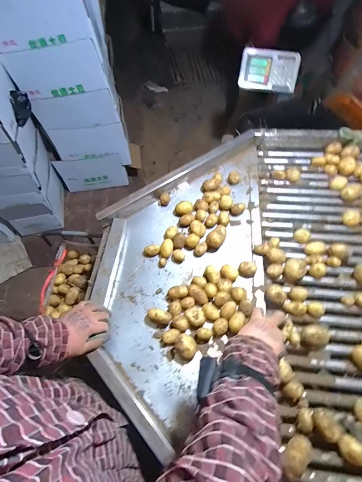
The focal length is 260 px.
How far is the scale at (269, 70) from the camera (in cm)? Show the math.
Endpoints: (240, 67), (298, 73)
True size ≈ 26.2 cm
Size in pixels = √((298 − 240)² + (73 − 67)²) = 58 px
Depth = focal length × true size / size in pixels = 260 × 26.2 / 58 = 117.4 cm
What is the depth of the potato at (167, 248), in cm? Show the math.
Endpoints: (166, 238), (166, 258)
True size ≈ 5.2 cm
Size in pixels = 258 − 238 = 20 px
Depth = focal length × true size / size in pixels = 260 × 5.2 / 20 = 67.6 cm
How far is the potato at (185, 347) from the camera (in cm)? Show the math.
Endpoints: (192, 337), (181, 358)
True size ≈ 5.1 cm
Size in pixels = √((192 − 181)² + (358 − 337)²) = 24 px
Depth = focal length × true size / size in pixels = 260 × 5.1 / 24 = 55.2 cm
